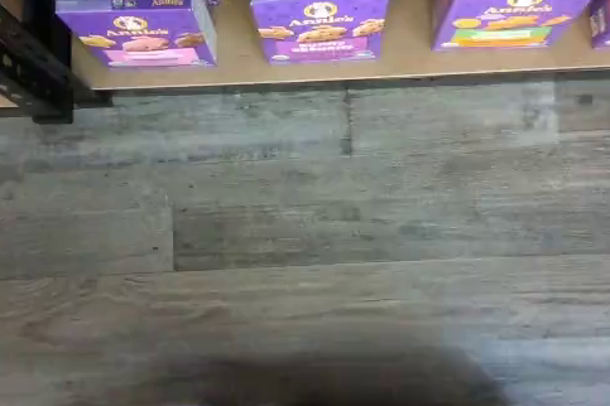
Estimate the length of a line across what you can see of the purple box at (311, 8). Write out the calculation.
True size ≈ 13.7 cm
Edges: (253, 12), (387, 4)
Size in pixels = √((387 − 253)² + (12 − 4)²) = 134 px
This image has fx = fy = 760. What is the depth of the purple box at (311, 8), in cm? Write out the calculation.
Depth = focal length × true size ÷ size in pixels = 760 × 13.7 ÷ 134 = 77.7 cm
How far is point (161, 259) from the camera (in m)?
0.991
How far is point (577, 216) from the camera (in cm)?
95.6
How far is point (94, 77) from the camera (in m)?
0.965
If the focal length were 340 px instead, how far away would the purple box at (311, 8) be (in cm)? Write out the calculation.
Depth = focal length × true size ÷ size in pixels = 340 × 13.7 ÷ 134 = 34.8 cm
